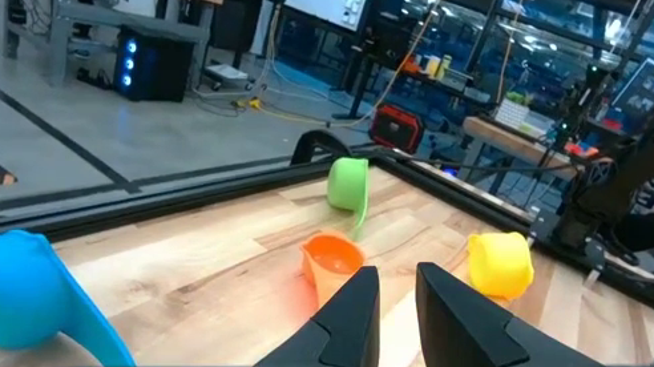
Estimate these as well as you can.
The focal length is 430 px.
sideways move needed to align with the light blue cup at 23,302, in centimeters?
Should be 18.9 centimeters to the left.
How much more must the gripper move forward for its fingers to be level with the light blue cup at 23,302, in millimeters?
About 100 millimeters along the axis.
